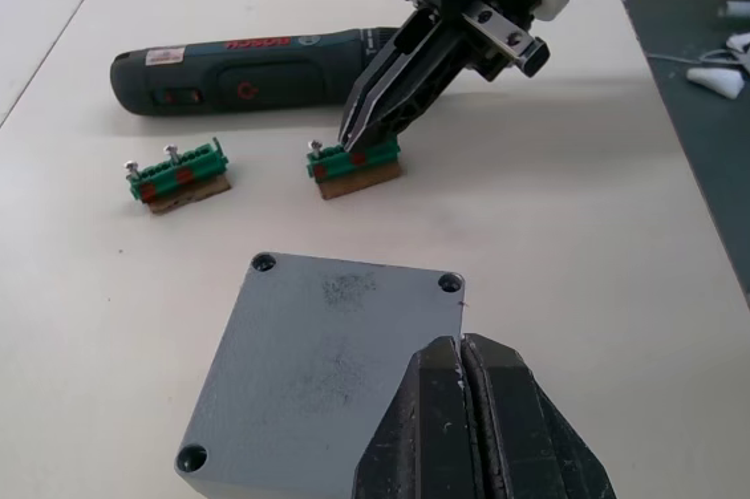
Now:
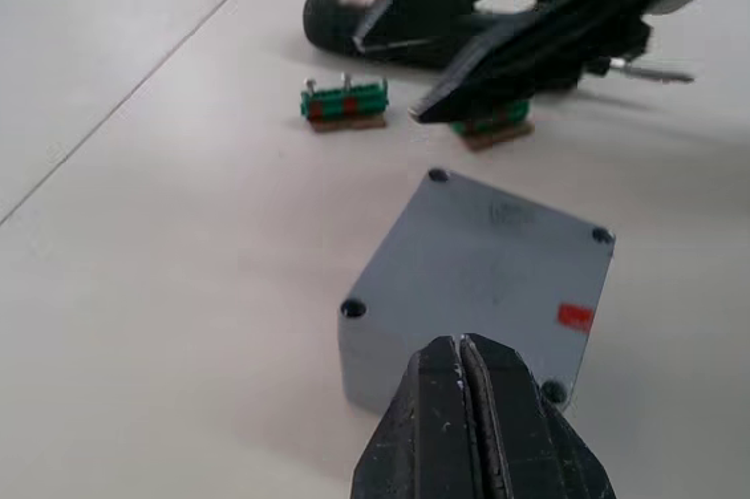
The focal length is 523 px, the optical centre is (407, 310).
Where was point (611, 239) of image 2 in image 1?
[460, 284]
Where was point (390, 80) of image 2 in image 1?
[226, 135]
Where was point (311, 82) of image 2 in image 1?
[132, 165]
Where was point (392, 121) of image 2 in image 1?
[236, 180]
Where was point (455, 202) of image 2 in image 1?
[288, 289]
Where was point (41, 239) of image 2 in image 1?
out of view
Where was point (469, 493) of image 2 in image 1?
on the gripper
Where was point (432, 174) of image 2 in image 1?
[256, 262]
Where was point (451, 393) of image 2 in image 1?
on the gripper
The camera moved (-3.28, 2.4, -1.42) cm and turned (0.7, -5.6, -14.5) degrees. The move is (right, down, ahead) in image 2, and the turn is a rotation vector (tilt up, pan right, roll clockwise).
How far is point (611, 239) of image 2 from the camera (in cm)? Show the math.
Same point in image 1: (460, 284)
Lens distortion: small
With the camera's turn undone = (460, 284) rotated by (-0.7, 5.6, 14.5) degrees = (516, 311)
Disparity in x = 516 - 611 = -95 px
Pixels from centre = 516 - 407 = 109 px
Depth = (focal length * move right - pixels from centre * move ahead) / disparity = (523 * (-3.28) - 109 * (-1.42)) / (-95) = (-1715.44 - (-154.78)) / (-95) = -1560.66 / (-95) = 16.4 cm
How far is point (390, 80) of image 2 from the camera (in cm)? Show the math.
Same point in image 1: (226, 135)
Lens distortion: small
With the camera's turn undone = (226, 135) rotated by (-0.7, 5.6, 14.5) degrees = (328, 114)
Disparity in x = 328 - 390 = -62 px
Pixels from centre = 328 - 407 = -79 px
Depth = (focal length * move right - pixels from centre * move ahead) / disparity = (523 * (-3.28) - (-79) * (-1.42)) / (-62) = (-1715.44 - 112.18) / (-62) = -1827.62 / (-62) = 29.5 cm
